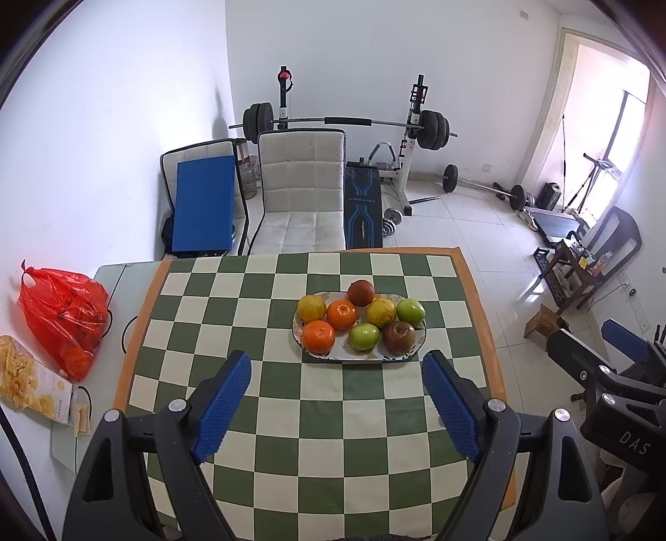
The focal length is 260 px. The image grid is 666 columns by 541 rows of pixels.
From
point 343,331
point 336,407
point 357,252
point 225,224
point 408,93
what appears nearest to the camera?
point 336,407

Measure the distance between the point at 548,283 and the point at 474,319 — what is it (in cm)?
171.6

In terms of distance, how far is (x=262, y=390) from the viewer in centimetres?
43.7

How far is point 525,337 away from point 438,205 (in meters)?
1.320

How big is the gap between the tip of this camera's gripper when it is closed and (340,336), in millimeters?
382

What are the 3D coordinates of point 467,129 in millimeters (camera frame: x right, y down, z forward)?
(1225, -1412, 1817)

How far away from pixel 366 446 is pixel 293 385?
17.6cm

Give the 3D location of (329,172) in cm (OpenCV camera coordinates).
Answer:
(-2.7, -49.9, 108.1)

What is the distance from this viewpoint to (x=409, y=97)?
1635 millimetres

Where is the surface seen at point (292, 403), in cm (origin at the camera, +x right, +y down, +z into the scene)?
(-7.7, 22.2, 42.6)

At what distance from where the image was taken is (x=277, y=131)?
960mm

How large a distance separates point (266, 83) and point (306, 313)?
2.009m

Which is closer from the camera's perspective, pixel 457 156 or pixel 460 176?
pixel 457 156

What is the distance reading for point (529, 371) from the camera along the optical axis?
1.132 meters

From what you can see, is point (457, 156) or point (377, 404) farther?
point (457, 156)

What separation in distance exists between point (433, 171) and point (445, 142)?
72.3cm

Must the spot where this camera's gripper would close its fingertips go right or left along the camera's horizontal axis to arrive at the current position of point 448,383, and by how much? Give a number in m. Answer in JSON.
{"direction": "right", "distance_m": 0.045}

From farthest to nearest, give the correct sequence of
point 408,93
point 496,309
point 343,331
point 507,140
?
point 507,140 → point 408,93 → point 496,309 → point 343,331

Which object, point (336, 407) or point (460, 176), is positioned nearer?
point (336, 407)

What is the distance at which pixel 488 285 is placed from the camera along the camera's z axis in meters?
1.517

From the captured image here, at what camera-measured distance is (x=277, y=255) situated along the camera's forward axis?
2.112ft

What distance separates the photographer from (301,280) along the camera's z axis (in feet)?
1.965

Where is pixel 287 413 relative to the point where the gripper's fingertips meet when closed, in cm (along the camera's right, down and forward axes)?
(-8.7, 20.2, 28.3)

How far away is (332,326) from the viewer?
497 millimetres

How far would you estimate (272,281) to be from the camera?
0.592 metres

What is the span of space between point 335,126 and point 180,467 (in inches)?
89.25

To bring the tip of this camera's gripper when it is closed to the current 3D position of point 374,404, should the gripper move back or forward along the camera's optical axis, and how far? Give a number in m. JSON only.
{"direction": "forward", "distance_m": 0.299}
